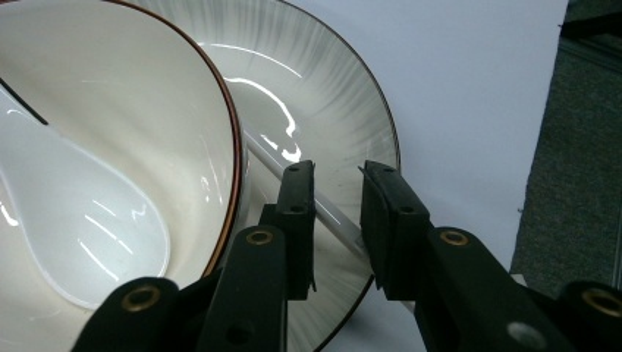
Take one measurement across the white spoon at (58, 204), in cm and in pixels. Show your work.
True span ≈ 3.4 cm
Edges: (25, 238), (100, 163)
Span in the image = sqrt((100 - 25)^2 + (238 - 163)^2) = 106 px
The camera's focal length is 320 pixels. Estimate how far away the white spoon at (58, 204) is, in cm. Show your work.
Distance = focal length * true span / span in the image = 320 * 3.4 / 106 = 10.3 cm
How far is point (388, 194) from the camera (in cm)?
8.1
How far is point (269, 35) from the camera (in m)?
0.156
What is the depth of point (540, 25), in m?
0.188
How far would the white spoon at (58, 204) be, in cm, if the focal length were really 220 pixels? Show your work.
Distance = focal length * true span / span in the image = 220 * 3.4 / 106 = 7.1 cm
